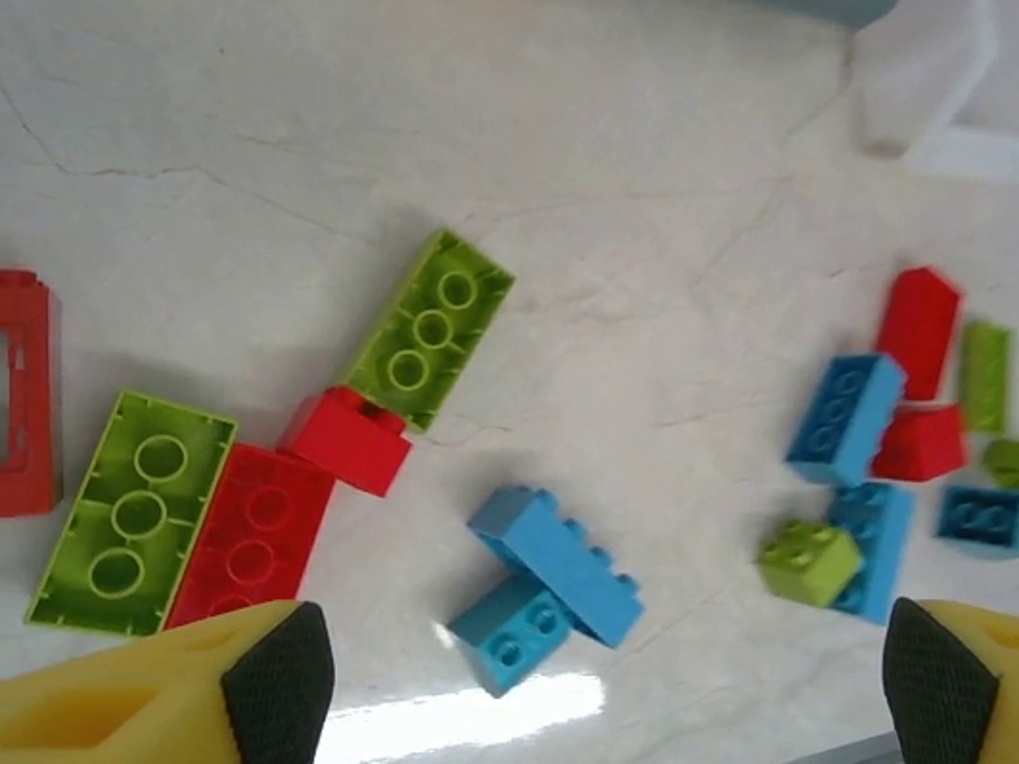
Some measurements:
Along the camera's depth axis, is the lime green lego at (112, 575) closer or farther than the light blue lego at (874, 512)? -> closer
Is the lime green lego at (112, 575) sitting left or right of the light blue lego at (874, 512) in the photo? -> left
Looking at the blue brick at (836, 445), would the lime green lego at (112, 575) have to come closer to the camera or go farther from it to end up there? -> farther
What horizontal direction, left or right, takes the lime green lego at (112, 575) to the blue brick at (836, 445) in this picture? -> right
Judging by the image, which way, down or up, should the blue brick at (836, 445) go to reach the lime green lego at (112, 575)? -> down
